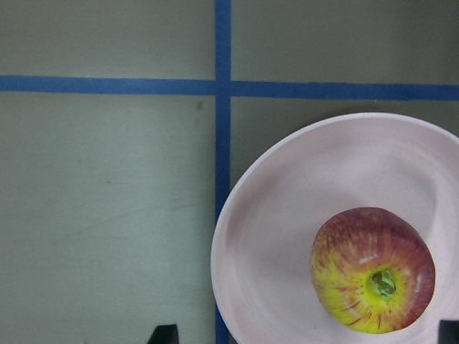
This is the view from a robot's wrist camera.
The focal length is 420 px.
What's the minimum gripper opening that fits around the apple at (372,262) in mm?
68 millimetres
Tell me the distance from the viewpoint to the apple at (372,262). [mm]
225 millimetres
